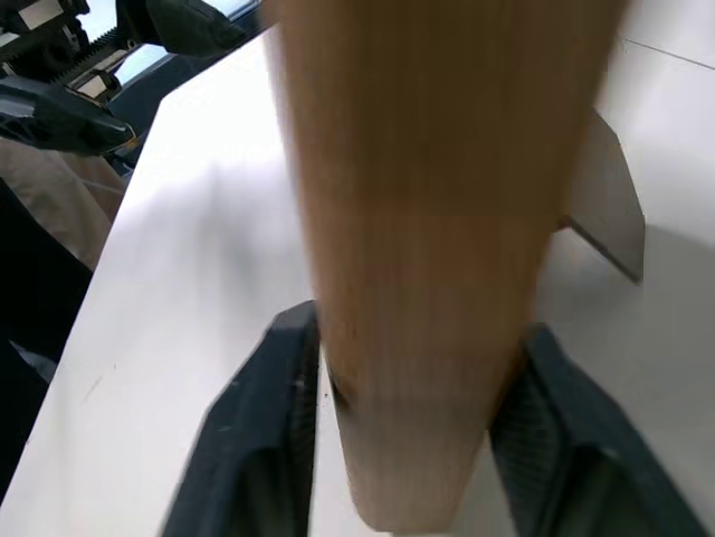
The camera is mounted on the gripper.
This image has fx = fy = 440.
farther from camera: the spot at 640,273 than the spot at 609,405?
yes
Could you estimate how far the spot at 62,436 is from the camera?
22.4 centimeters
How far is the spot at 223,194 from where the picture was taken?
31.7 centimeters
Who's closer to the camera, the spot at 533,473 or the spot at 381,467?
the spot at 533,473
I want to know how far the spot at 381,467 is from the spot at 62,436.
21.3 centimeters
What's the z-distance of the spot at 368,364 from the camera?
6.3 centimeters
